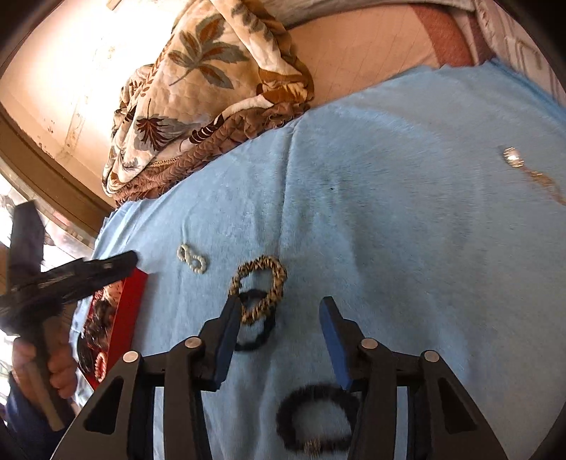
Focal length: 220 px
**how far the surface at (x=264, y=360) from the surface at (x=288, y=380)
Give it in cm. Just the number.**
2.5

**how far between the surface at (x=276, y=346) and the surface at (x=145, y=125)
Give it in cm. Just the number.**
45.1

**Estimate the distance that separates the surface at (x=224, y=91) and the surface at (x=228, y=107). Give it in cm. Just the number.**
3.3

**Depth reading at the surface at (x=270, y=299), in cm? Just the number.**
15.3

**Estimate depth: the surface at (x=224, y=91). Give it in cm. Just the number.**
30.0

